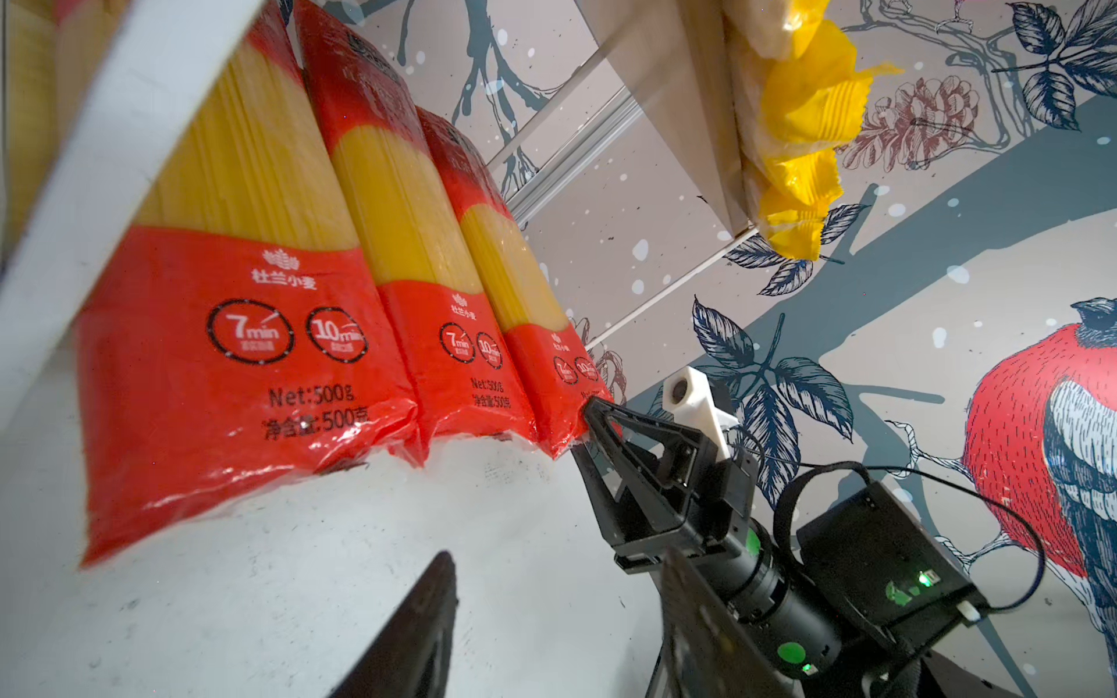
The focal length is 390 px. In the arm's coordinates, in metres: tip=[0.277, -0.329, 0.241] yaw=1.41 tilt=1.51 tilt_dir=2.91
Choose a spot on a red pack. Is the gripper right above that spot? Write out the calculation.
Red pack: pixel (451, 342)
Where the gripper would land: below the image
Error right in the image ≈ -0.027 m
Error up in the image ≈ 0.101 m
Image right, in the arm's axes = (cos(yaw), sin(yaw)) = (cos(1.41), sin(1.41)) = (0.160, 0.987)
Image up, in the arm's axes = (-sin(yaw), cos(yaw)) = (-0.987, 0.160)
Move = error right × image right + error up × image up = -0.027 × (0.160, 0.987) + 0.101 × (-0.987, 0.160) = (-0.104, -0.010) m
Goal = tip + move = (0.277, -0.329) + (-0.104, -0.010) = (0.173, -0.339) m
Distance to move = √((-0.104)² + (-0.010)²) = 0.104 m
Lined up (within 0.02 m)? 0.104 ≥ 0.02, so no
